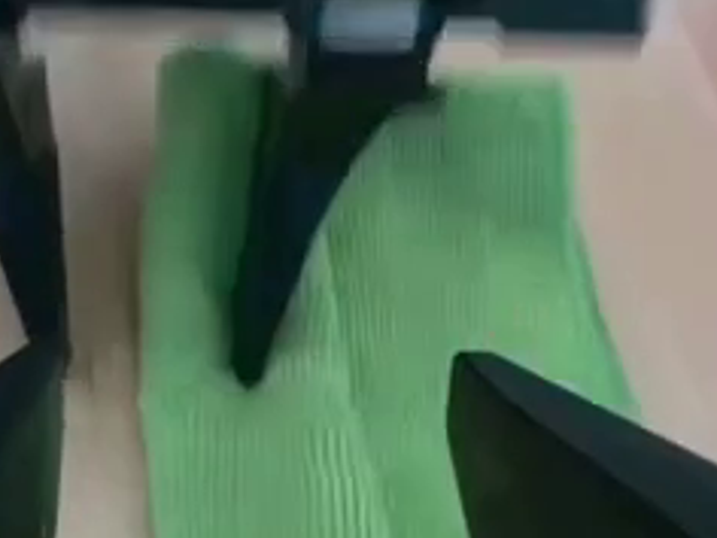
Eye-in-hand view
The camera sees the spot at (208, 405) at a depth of 226 millimetres.
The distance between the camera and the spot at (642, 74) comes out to 327 millimetres.
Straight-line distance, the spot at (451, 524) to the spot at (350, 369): 42 millimetres.
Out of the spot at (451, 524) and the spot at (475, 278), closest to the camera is the spot at (451, 524).
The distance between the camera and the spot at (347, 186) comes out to 271 millimetres.
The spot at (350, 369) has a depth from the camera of 244 millimetres.
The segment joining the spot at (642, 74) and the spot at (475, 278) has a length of 102 millimetres.
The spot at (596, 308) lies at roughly 276 millimetres from the camera.
